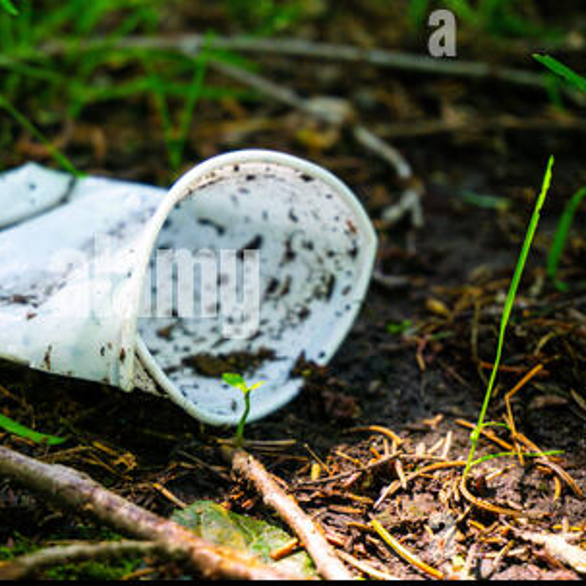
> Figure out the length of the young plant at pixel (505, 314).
6.4 centimetres
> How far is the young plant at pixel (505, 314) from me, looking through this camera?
22.0 centimetres
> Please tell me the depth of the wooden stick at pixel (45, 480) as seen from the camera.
21.4 centimetres
